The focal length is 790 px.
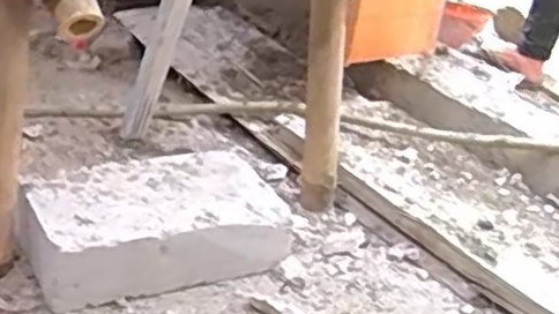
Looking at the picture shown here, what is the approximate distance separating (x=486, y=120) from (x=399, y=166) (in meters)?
0.221

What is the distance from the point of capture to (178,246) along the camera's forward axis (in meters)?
1.037

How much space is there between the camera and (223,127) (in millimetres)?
1554

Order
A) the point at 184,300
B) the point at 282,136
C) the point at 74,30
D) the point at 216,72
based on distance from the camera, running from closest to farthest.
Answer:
the point at 74,30
the point at 184,300
the point at 282,136
the point at 216,72

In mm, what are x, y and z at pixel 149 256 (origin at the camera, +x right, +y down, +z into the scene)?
(-166, 128, 1015)

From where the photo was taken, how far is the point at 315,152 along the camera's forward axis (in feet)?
4.301

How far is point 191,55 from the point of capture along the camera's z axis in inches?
68.96

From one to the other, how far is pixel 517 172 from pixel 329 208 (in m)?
0.366

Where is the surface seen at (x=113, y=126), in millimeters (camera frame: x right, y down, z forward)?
(-310, -57, 1489)

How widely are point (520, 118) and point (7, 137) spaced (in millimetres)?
964

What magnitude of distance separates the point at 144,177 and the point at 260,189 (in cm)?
16.6

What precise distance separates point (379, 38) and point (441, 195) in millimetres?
455

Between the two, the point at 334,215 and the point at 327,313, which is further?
the point at 334,215

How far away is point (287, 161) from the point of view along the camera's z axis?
1.441 m

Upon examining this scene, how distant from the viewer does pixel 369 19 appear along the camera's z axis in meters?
1.591

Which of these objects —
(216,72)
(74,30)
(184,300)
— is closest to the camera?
(74,30)

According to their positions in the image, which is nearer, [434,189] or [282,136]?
[434,189]

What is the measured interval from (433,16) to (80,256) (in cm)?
102.4

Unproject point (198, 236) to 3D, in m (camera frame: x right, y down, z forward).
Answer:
(-0.108, 0.105, 1.055)

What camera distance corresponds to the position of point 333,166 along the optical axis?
1.290 metres

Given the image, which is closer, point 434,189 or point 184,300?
point 184,300

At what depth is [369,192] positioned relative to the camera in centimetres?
131.0

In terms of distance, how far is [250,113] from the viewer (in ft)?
5.057
